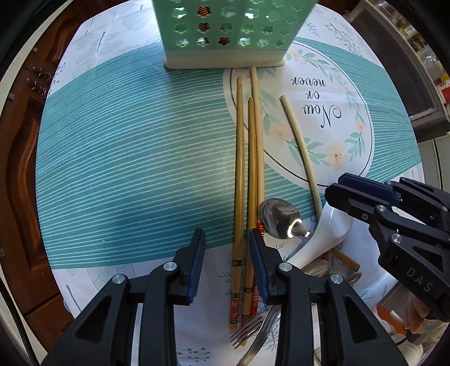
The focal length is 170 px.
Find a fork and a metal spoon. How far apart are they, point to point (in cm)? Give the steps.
Fork: pixel (256, 323), depth ≈ 12.4 cm
Metal spoon: pixel (278, 217), depth ≈ 12.4 cm
Difference across the image ≈ 10.4 cm
Depth difference = 12.4 - 12.4 = 0.0 cm
Straight-line distance = sqrt(difference across the image^2 + depth difference^2) = sqrt(10.4^2 + 0.0^2) = 10.4 cm
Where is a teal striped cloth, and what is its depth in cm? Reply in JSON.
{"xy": [126, 169], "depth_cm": 12.7}
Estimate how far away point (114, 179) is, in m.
0.125
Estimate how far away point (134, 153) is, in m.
0.128
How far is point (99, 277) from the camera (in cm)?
11.8
